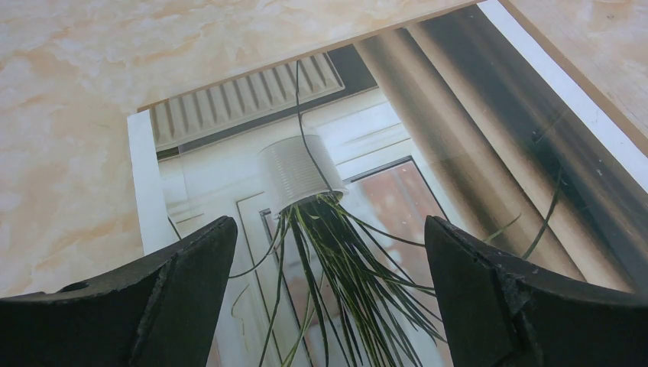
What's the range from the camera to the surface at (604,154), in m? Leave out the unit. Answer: 0.203
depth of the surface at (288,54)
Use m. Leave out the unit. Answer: 0.258
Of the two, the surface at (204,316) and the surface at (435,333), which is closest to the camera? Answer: surface at (204,316)
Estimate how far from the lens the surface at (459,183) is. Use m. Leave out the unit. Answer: 0.199
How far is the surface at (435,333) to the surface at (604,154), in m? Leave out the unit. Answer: 0.155
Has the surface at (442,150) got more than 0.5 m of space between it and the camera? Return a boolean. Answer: false
